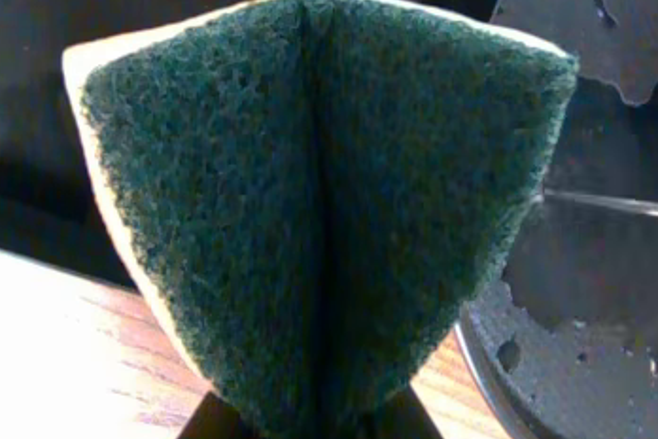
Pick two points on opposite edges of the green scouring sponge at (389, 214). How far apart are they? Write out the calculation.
True span ~ 4.4 cm
Edge pixels: (135, 278), (539, 177)
Apparent span = sqrt((539 - 135)**2 + (278 - 177)**2) = 416 px
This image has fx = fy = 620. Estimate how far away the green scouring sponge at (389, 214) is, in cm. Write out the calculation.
Depth = focal length * true span / apparent span = 620 * 4.4 / 416 = 6.6 cm
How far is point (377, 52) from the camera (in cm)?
7.5
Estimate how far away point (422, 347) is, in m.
0.070
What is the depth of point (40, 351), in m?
0.199
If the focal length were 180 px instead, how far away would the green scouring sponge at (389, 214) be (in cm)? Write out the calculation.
Depth = focal length * true span / apparent span = 180 * 4.4 / 416 = 1.9 cm
